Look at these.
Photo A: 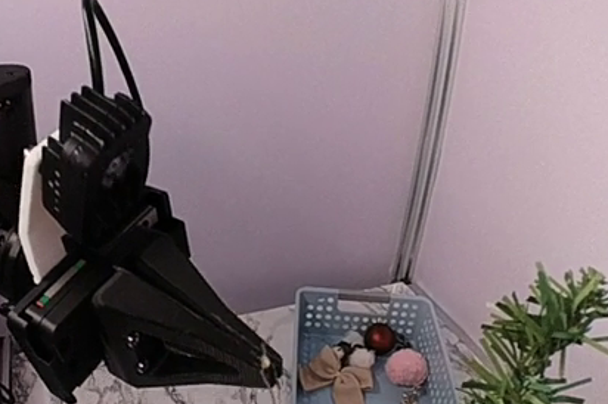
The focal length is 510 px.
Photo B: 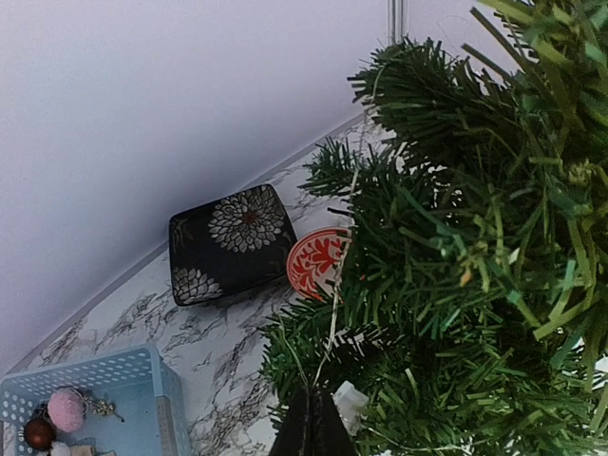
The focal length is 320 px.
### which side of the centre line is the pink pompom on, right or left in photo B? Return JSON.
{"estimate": "left"}

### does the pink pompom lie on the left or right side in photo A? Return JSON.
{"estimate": "right"}

